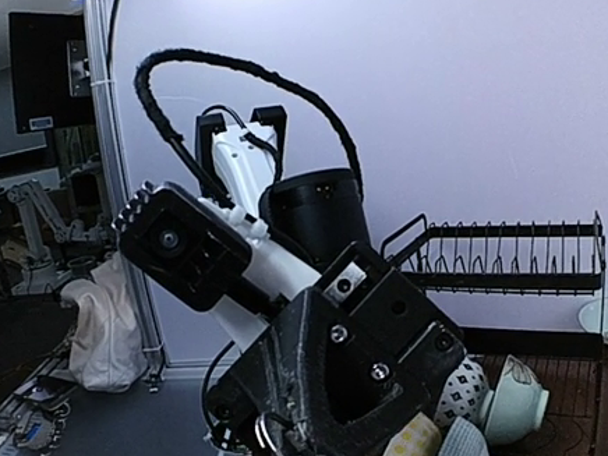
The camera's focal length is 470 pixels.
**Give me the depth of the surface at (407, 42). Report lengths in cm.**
70.2 centimetres

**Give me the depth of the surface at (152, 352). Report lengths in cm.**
81.7 centimetres

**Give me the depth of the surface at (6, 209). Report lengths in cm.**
354.9 centimetres

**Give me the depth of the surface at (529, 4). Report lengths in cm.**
67.7 centimetres

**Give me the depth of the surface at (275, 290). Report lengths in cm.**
20.8 centimetres

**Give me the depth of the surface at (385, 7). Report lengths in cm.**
68.8 centimetres

